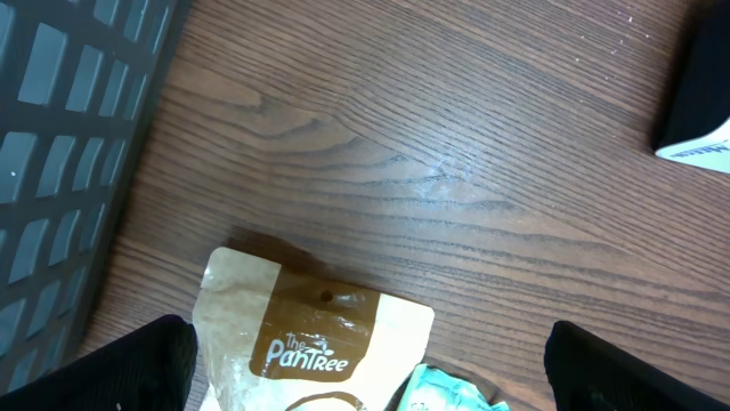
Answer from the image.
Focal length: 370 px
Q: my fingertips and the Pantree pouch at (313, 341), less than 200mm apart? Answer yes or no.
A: yes
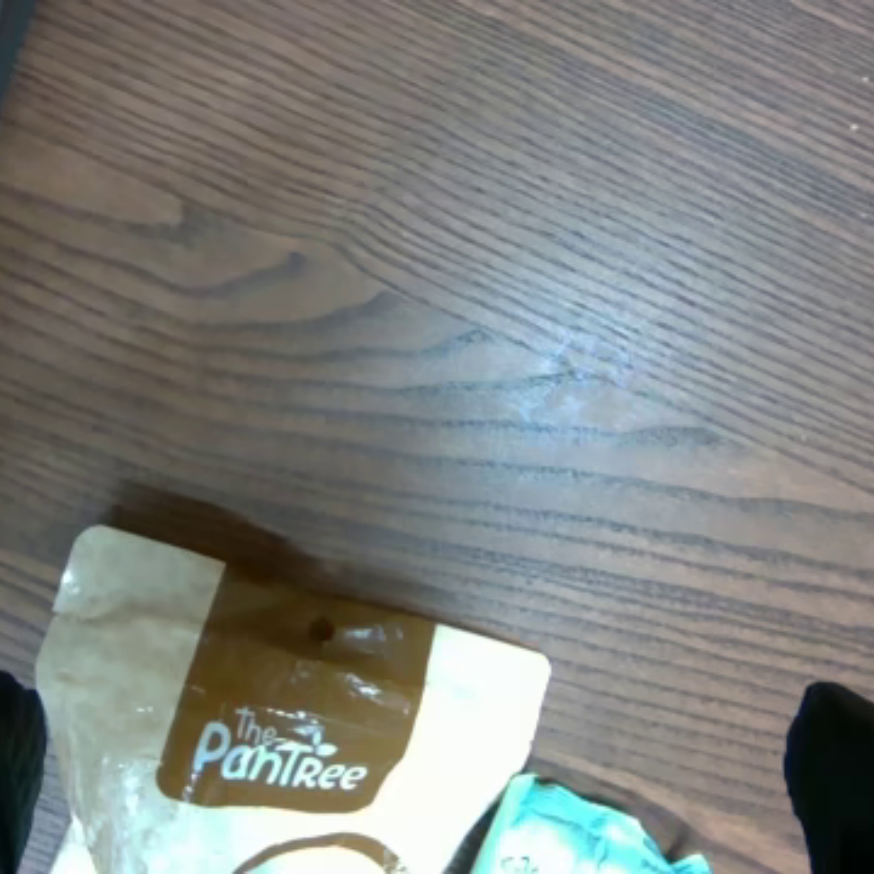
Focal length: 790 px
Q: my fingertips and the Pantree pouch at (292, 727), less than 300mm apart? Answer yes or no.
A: yes
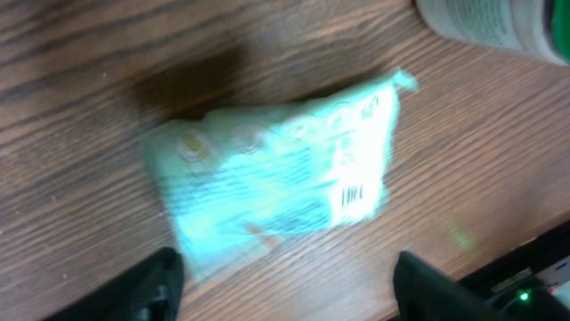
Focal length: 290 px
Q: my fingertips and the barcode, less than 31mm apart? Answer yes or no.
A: no
